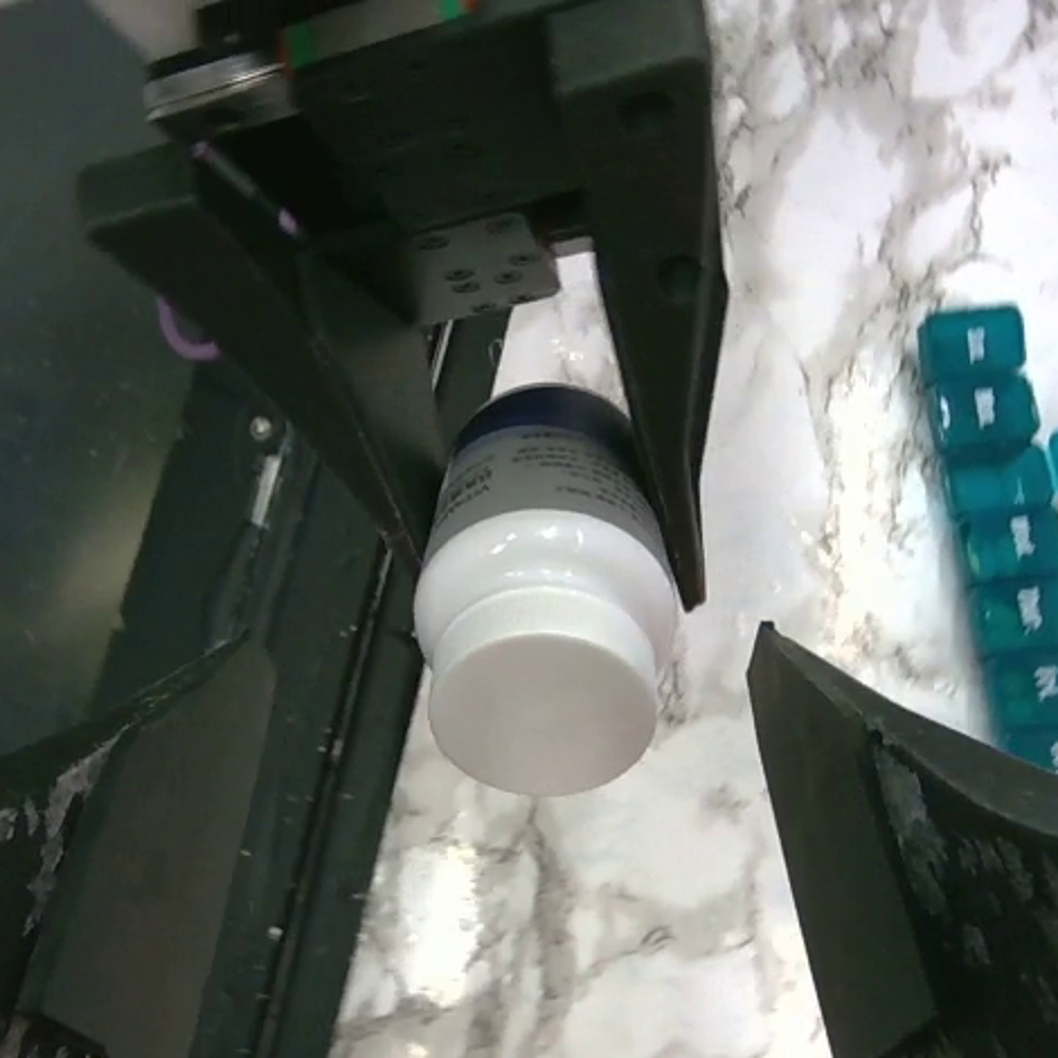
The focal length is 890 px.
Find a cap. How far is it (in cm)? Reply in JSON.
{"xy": [545, 674], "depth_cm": 14.4}
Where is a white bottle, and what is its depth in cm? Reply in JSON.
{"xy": [545, 606], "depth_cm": 14.4}
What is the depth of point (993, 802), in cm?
7.8
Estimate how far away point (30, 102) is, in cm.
52.9
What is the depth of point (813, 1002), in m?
0.34
